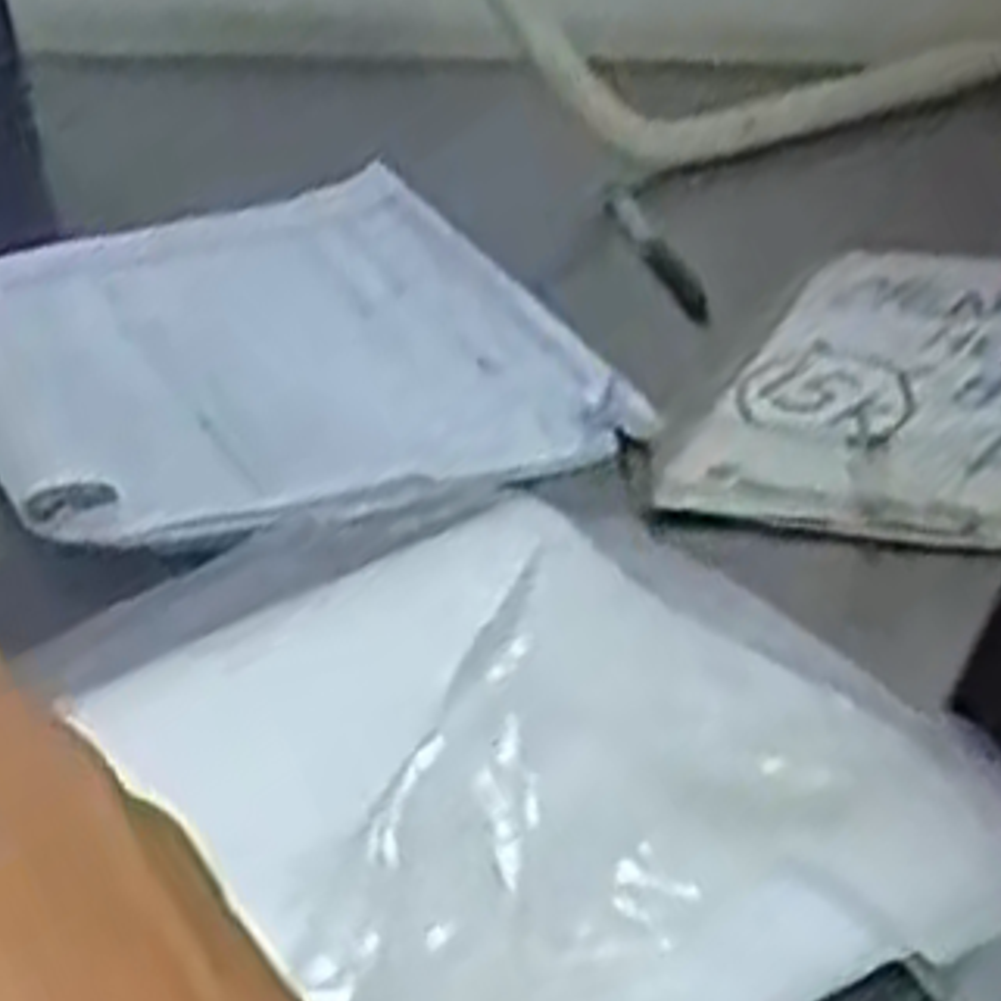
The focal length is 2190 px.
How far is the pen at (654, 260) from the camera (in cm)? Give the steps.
Opposite edges: (611, 188), (709, 323)
True span parallel to the image plane ~ 6.5 cm
Apparent span = sqrt((709 - 611)**2 + (323 - 188)**2) = 167 px
Distance = focal length * true span / apparent span = 2190 * 6.5 / 167 = 85.2 cm
